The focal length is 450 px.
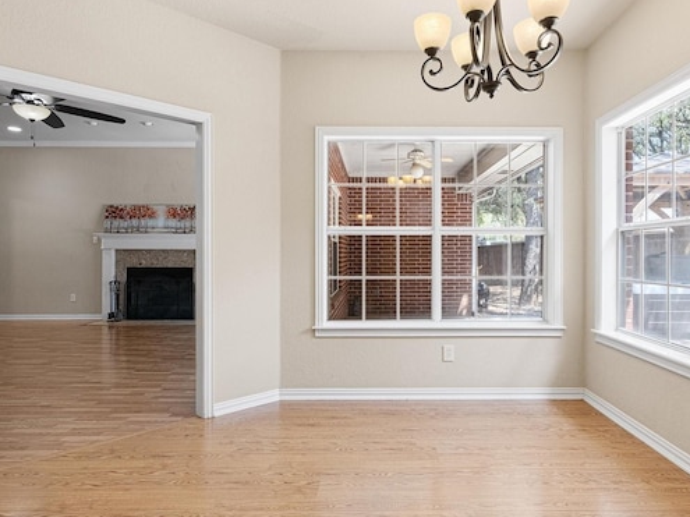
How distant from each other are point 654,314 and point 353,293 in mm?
2230

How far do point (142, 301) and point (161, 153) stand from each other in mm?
2525

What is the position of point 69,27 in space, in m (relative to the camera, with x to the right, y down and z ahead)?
(-1.64, -1.38, 2.80)

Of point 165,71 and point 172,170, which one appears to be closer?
point 165,71

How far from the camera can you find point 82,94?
9.31ft

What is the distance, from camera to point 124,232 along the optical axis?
25.8 ft

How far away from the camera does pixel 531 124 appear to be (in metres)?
3.52

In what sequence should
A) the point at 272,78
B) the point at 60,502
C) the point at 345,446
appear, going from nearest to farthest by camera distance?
the point at 60,502, the point at 345,446, the point at 272,78

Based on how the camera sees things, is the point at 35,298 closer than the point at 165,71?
No

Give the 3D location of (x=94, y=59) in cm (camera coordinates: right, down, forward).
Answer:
(-154, -123, 289)

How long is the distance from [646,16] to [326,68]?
7.40 ft

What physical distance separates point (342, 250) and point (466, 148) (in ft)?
4.45

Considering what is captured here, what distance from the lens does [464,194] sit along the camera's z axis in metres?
3.75

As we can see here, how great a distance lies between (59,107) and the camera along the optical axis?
196 inches

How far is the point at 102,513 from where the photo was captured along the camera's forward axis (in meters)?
2.17

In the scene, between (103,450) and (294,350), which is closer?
(103,450)

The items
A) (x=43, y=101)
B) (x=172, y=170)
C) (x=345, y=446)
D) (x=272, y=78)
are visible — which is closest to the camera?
(x=345, y=446)

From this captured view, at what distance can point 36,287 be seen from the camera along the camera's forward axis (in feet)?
26.3

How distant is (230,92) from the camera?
136 inches

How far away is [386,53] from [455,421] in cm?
289

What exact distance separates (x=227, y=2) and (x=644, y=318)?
356 centimetres

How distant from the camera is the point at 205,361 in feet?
11.1

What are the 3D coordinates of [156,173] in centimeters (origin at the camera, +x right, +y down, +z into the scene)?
(-317, -145, 791)
